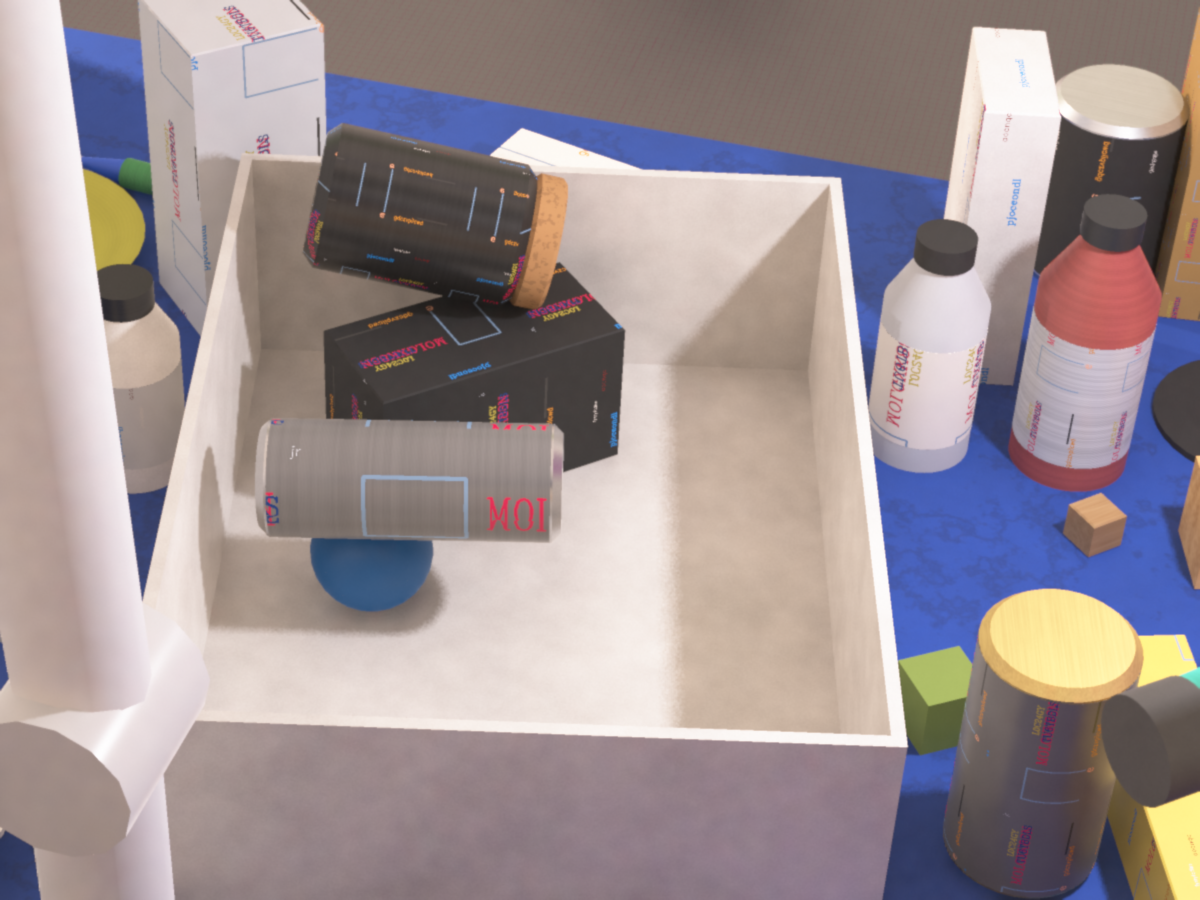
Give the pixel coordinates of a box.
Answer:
[220,114]

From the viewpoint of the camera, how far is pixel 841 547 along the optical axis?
1175mm

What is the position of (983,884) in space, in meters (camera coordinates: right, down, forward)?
(0.161, 0.182, 1.080)

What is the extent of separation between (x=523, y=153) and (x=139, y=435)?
0.329 m

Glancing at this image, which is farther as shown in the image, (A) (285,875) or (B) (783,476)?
(B) (783,476)

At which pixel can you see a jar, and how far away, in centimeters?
[435, 218], 120.3 centimeters

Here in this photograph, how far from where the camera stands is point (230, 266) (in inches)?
47.82

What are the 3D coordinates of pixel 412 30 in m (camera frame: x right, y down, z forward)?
(-0.215, -0.481, 2.953)

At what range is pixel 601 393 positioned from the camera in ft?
4.152

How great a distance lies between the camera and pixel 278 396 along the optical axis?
1324mm

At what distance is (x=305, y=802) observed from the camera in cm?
100.2

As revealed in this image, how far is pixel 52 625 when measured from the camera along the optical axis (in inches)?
32.40

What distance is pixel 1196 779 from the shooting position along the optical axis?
64.4 centimetres

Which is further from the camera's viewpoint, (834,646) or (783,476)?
(783,476)

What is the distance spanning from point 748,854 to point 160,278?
0.545m

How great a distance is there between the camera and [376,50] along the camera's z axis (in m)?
2.914

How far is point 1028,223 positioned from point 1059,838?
0.367 m

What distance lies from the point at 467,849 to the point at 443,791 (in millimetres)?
34

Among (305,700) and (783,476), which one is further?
(783,476)
